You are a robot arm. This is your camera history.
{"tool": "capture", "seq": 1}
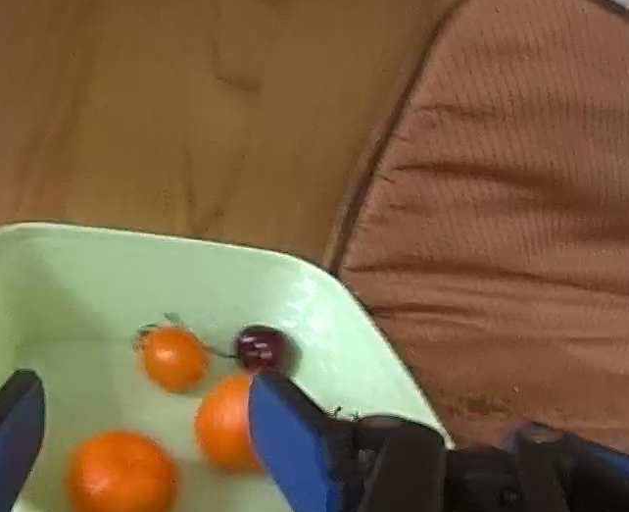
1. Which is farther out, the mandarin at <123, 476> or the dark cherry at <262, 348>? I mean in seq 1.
Probably the dark cherry.
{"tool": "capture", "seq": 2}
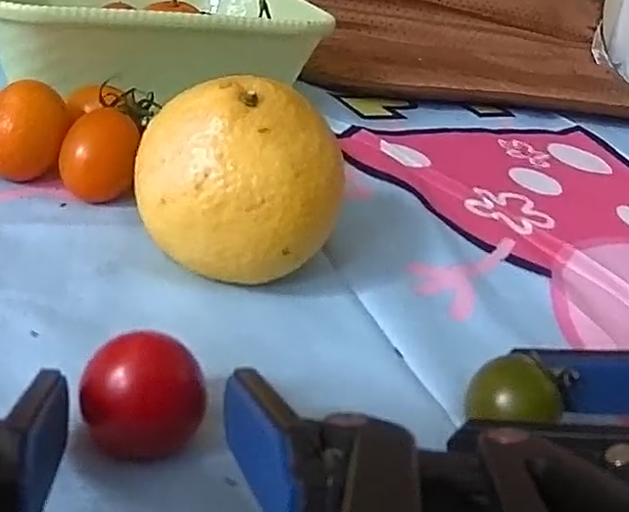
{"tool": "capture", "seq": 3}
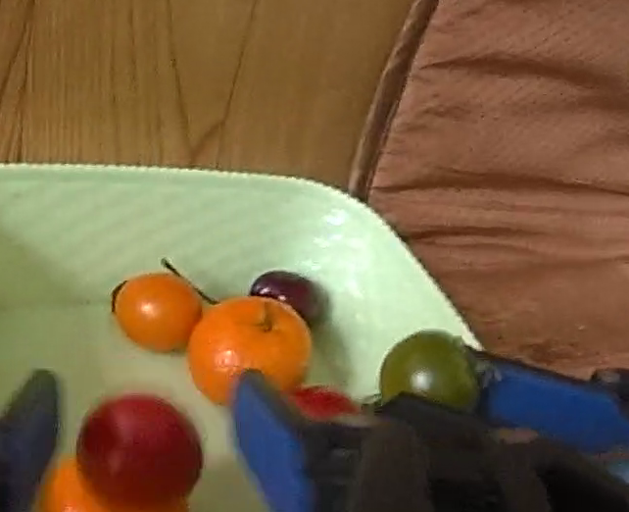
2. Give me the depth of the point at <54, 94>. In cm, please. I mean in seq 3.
Close to 26.8cm.
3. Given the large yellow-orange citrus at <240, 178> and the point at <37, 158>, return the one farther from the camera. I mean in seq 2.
It would be the point at <37, 158>.
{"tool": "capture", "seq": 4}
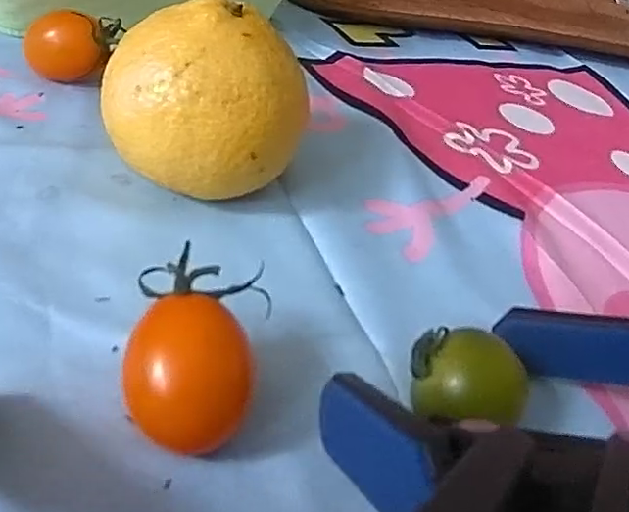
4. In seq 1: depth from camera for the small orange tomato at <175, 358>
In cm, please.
Roughly 30.4cm from the viewpoint.
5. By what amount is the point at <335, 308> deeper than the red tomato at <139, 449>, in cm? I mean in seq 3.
Close to 13.3cm.
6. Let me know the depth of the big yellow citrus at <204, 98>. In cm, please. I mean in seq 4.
Roughly 19.7cm.
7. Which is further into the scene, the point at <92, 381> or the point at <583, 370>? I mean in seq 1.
It's the point at <583, 370>.
